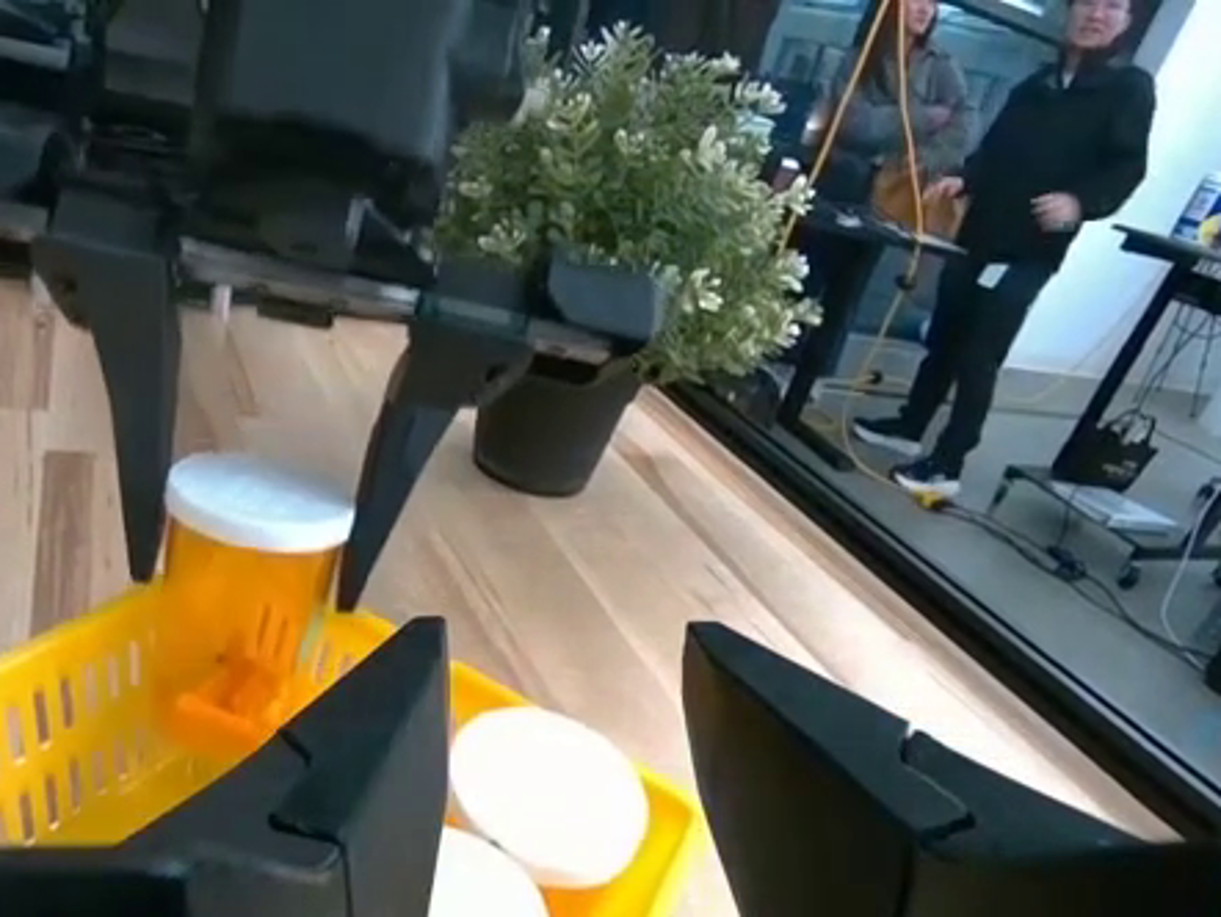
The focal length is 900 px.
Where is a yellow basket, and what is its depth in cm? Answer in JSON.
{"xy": [26, 758], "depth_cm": 21.0}
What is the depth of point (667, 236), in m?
0.388
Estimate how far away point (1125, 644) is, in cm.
245.8
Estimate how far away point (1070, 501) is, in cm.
297.0
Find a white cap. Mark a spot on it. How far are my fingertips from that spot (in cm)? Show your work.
Where the fingertips would meet: pixel (581, 652), depth ≈ 10.9 cm
White cap: pixel (241, 501), depth ≈ 20.2 cm
Forward = object depth - fingertip depth = 20.2 - 10.9 = 9.3 cm
Right of the fingertips ≈ -6.8 cm
Down from the fingertips ≈ -1.8 cm
Straight-line distance = √(forward² + right² + down²) = √(9.3² + (-6.8)² + (-1.8)²) = 11.7 cm
